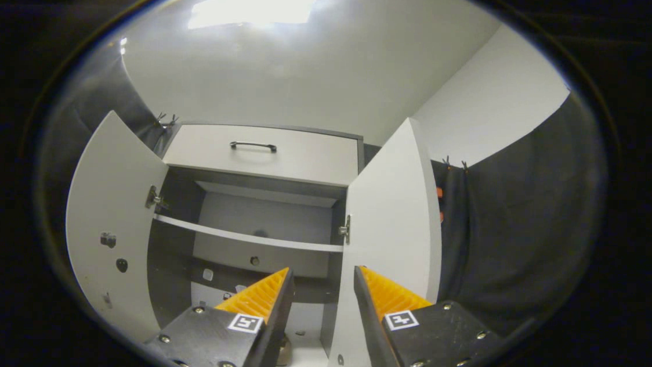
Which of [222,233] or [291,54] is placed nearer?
[222,233]

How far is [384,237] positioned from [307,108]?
197.9 cm

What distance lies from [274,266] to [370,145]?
77.7 cm

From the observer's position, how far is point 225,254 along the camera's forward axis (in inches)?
21.90

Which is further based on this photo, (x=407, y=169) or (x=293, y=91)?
(x=293, y=91)

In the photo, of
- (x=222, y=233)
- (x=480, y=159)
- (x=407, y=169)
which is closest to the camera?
(x=407, y=169)

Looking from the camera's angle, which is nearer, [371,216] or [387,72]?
[371,216]

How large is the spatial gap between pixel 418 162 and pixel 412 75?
74.26 inches

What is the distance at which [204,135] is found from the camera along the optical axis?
0.428m

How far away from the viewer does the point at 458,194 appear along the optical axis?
849mm

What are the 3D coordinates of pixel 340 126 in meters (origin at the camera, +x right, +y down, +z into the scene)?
(0.174, -0.777, 2.162)

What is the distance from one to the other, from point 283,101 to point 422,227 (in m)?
2.003

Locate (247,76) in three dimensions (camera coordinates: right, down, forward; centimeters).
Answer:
(-73.8, -116.2, 139.7)

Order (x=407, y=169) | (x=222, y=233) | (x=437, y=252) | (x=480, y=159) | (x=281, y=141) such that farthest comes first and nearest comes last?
(x=480, y=159) > (x=281, y=141) > (x=222, y=233) > (x=407, y=169) > (x=437, y=252)

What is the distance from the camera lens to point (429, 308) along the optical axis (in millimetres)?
63

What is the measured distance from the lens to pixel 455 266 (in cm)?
67.0

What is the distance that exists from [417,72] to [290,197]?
1828mm

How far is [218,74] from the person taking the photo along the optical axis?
4.201 ft

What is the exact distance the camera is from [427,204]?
0.151m

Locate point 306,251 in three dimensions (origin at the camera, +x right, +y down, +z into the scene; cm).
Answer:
(-6.8, 27.5, 62.1)

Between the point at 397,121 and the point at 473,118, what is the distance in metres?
1.069

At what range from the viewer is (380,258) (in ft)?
0.702

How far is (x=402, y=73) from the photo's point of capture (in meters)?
1.413
